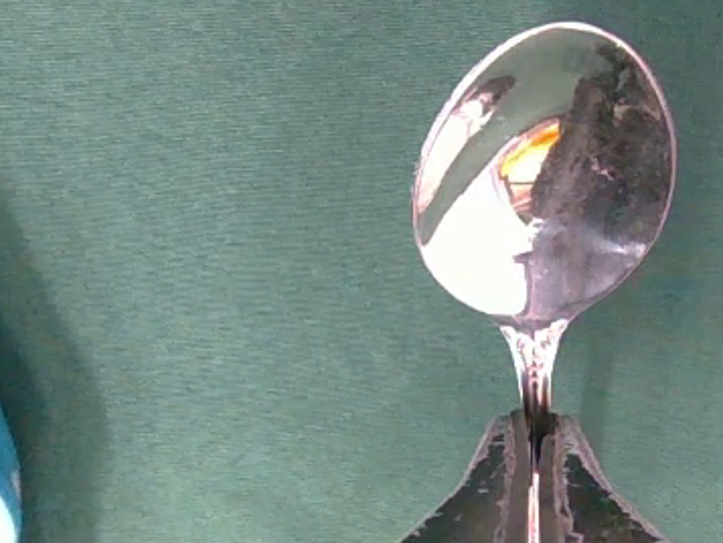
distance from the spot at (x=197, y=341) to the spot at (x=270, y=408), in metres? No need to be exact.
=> Roughly 0.02 m in a straight line.
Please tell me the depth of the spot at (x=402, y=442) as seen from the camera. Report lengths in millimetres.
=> 182 mm.
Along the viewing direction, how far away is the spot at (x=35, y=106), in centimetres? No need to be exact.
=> The spot at (x=35, y=106) sits about 16 cm away.
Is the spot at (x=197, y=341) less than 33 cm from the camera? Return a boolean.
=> True
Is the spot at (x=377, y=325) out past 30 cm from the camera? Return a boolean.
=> False
